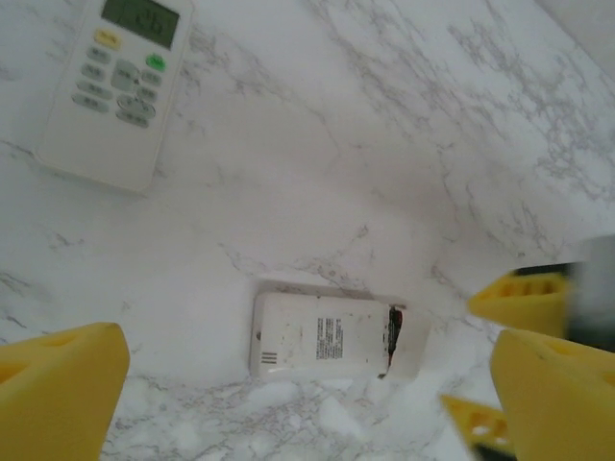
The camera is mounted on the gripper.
Would cropping away the left half of the photo leave the white slim plastic remote control in it?
no
Should a rope on the white slim plastic remote control be pulled rightwards to centre it in the frame?
yes
